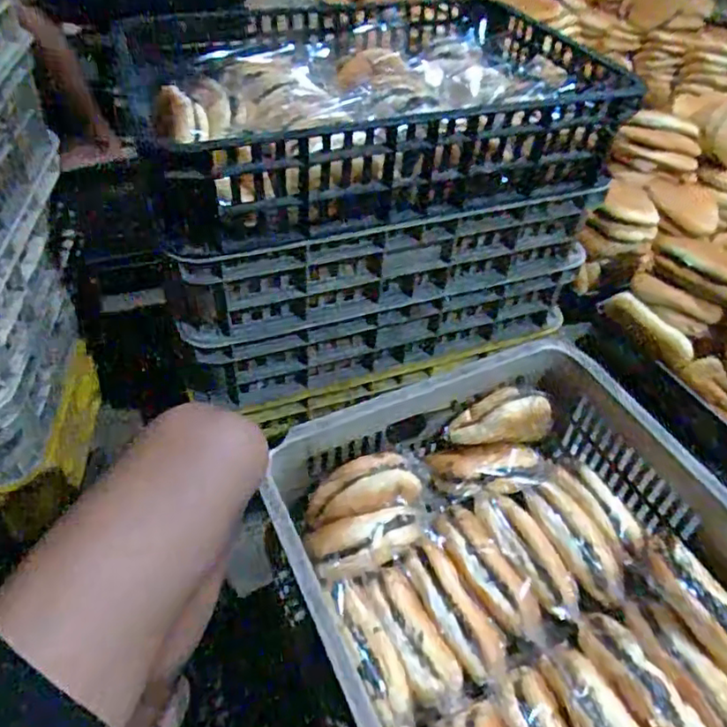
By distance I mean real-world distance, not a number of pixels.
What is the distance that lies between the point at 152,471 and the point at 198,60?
656 mm

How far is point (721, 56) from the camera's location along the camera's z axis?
1669mm

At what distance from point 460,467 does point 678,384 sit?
50.7 cm

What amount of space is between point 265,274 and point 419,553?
0.349 meters

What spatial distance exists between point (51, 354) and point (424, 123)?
1.840 ft

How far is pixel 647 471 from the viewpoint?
0.728 metres

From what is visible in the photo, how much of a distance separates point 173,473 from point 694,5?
6.456ft

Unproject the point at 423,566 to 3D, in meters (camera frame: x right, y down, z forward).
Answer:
(0.060, 0.202, 0.653)

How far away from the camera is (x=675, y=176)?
120.9 cm

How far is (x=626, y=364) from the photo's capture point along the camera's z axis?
1.083 m

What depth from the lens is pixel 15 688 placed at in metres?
0.405

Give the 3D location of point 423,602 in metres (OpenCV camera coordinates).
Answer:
(0.059, 0.230, 0.637)

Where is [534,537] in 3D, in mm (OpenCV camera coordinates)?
(180, 181, 681)

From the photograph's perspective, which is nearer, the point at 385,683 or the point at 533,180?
the point at 385,683

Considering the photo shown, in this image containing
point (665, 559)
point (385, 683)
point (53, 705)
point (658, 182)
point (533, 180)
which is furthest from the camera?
point (658, 182)

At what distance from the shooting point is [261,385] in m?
0.858

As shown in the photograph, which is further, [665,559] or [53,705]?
[665,559]

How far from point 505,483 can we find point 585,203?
1.267 ft

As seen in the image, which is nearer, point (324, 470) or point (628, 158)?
point (324, 470)

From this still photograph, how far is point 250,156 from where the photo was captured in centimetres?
60.4

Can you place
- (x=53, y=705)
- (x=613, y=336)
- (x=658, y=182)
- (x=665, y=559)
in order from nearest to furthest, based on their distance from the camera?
(x=53, y=705), (x=665, y=559), (x=613, y=336), (x=658, y=182)

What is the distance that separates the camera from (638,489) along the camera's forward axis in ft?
2.411

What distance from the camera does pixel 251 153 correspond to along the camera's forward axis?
60.1cm
